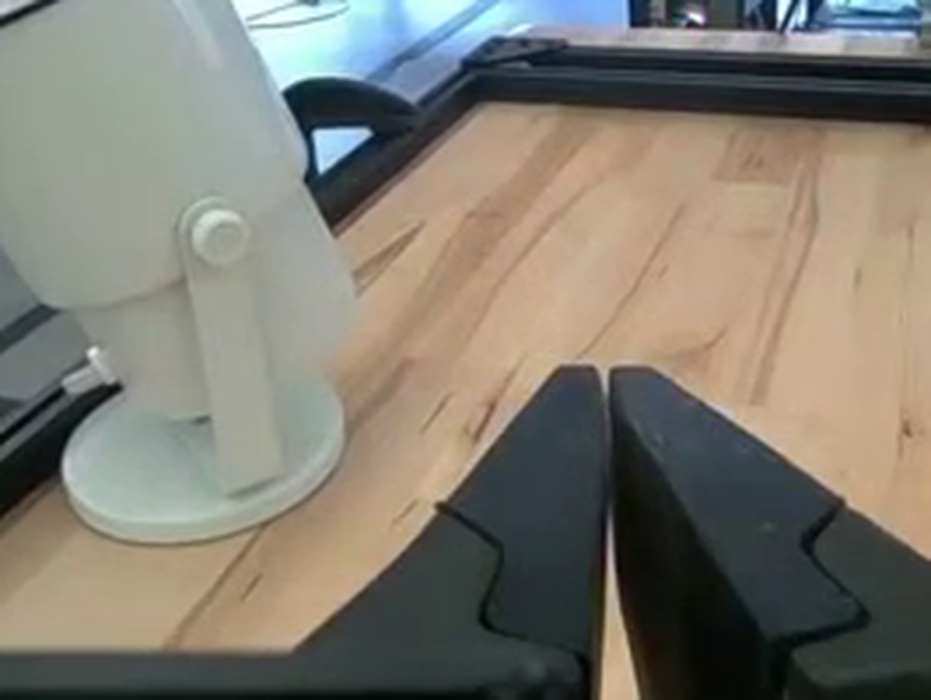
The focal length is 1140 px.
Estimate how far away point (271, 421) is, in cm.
38.5
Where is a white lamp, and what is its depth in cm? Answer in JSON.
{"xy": [78, 75], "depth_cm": 32.1}
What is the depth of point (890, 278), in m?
0.520
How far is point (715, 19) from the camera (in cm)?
203.9
